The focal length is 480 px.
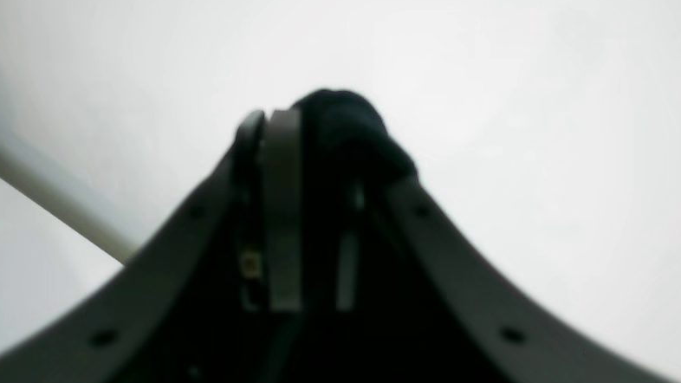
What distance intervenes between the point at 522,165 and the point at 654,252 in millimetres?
152

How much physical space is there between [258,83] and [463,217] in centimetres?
27.1

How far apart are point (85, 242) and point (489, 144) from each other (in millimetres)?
494

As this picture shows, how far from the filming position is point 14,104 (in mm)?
648

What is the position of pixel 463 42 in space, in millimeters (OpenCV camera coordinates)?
(117, -143, 454)

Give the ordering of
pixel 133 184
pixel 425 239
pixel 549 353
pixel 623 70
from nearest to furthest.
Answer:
pixel 549 353
pixel 425 239
pixel 623 70
pixel 133 184

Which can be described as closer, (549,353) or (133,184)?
(549,353)

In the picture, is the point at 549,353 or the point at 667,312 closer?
the point at 549,353

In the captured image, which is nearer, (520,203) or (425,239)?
(425,239)

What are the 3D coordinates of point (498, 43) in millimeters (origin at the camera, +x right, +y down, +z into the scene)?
(147, -138, 447)

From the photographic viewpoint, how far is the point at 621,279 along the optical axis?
0.507 meters

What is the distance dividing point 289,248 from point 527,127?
42.4 centimetres

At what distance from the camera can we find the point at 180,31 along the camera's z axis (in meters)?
0.530

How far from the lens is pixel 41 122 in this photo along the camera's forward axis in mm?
648

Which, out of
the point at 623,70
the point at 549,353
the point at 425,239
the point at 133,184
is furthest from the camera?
the point at 133,184

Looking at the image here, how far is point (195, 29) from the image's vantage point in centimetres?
52.4

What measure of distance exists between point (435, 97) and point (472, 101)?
0.036m

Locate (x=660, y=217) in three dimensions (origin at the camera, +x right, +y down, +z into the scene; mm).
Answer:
(304, 24, 473)

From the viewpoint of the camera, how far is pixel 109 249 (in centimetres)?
71.2

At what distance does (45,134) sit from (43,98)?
0.056 m

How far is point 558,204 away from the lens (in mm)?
491

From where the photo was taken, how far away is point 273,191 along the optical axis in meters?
0.098

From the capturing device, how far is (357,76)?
0.494m
